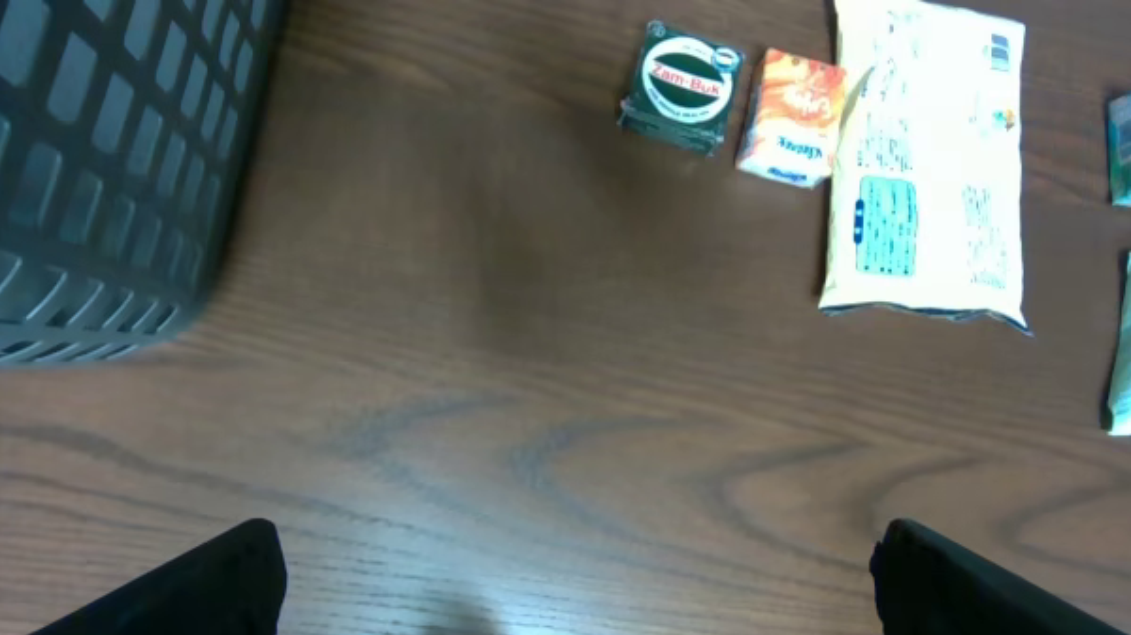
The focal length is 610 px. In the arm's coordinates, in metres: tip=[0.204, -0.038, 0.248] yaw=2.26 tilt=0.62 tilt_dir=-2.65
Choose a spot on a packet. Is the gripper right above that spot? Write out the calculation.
Packet: pixel (928, 170)
Spot straight below the gripper: (510, 468)
Error right in the image ~ 0.244 m
Error up in the image ~ 0.176 m
Image right, in the arm's axes = (cos(yaw), sin(yaw)) = (cos(2.26), sin(2.26)) = (-0.636, 0.772)
Image up, in the arm's axes = (-sin(yaw), cos(yaw)) = (-0.772, -0.636)
Move = error right * image right + error up * image up = 0.244 * (-0.636, 0.772) + 0.176 * (-0.772, -0.636) = (-0.291, 0.076) m
New position = tip + move = (0.204, -0.038) + (-0.291, 0.076) = (-0.087, 0.038) m
Length of the move = sqrt((-0.291)**2 + 0.076**2) = 0.301 m
Lined up (within 0.02 m)? 0.301 >= 0.02, so no
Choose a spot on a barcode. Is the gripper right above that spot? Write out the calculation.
Barcode: pixel (998, 49)
Spot straight below the gripper: (510, 468)
Error right in the image ~ 0.295 m
Error up in the image ~ 0.257 m
Image right, in the arm's axes = (cos(yaw), sin(yaw)) = (cos(2.26), sin(2.26)) = (-0.636, 0.772)
Image up, in the arm's axes = (-sin(yaw), cos(yaw)) = (-0.772, -0.636)
Move = error right * image right + error up * image up = 0.295 * (-0.636, 0.772) + 0.257 * (-0.772, -0.636) = (-0.386, 0.064) m
New position = tip + move = (0.204, -0.038) + (-0.386, 0.064) = (-0.182, 0.026) m
Length of the move = sqrt((-0.386)**2 + 0.064**2) = 0.391 m
Lined up (within 0.02 m)? 0.391 >= 0.02, so no
